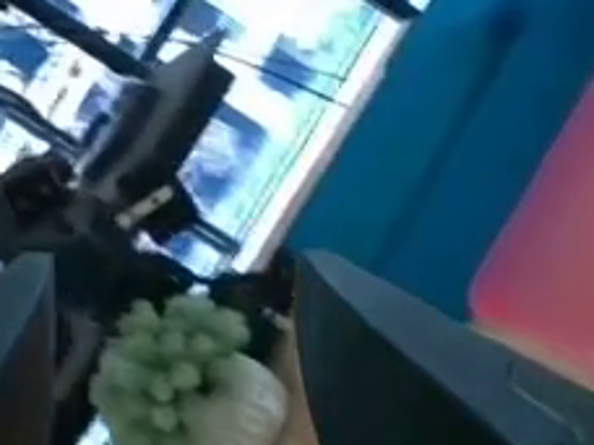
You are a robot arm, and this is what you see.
A string stretched from pixel (337,337) to pixel (220,16) would measure 356cm.
A string stretched from pixel (256,167) to pixel (412,123) would measure 297cm.
A string stretched from pixel (204,339) to pixel (35,50) would measure 295cm.
Of pixel (345,24) and pixel (412,123), the one farther from the camera is pixel (345,24).
The distance between the camera and pixel (337,337) comes out to 10cm.
Pixel (35,50) appears at a camera distance of 330cm.
